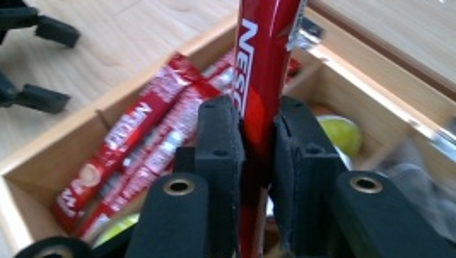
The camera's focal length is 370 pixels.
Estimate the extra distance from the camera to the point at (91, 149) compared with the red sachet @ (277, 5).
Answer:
18.2 cm
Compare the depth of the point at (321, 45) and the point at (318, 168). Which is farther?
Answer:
The point at (321, 45)
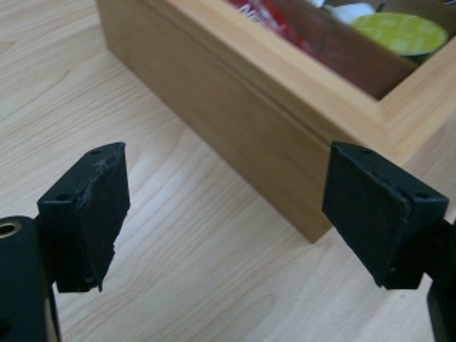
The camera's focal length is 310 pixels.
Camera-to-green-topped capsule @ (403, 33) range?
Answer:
18.9 cm
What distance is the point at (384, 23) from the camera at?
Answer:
19.7 cm
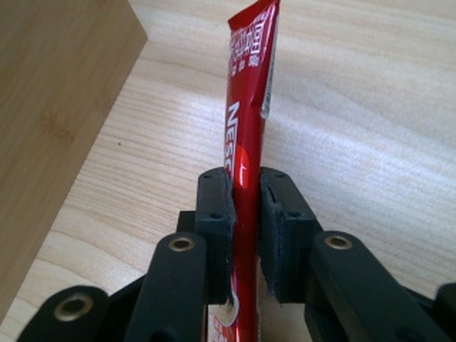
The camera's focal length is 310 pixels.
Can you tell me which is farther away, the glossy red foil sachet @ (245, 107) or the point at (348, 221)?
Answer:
The point at (348, 221)
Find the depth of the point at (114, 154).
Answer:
15.0 cm
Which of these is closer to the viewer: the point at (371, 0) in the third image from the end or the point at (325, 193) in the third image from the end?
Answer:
The point at (325, 193) in the third image from the end
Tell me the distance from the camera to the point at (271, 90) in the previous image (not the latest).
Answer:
14.3 cm
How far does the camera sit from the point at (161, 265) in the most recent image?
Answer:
6.2 cm
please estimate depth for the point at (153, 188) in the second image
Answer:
19.6 cm
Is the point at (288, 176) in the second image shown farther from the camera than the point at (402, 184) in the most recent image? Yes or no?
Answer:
Yes
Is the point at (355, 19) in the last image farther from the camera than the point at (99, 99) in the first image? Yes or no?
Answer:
No
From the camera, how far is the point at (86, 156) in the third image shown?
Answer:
15.1 cm
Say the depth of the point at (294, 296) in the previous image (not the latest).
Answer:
17.3 cm
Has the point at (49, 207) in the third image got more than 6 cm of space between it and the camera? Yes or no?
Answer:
Yes
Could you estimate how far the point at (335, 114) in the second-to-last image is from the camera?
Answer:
13.0 cm
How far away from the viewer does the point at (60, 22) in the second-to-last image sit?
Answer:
27.1 cm
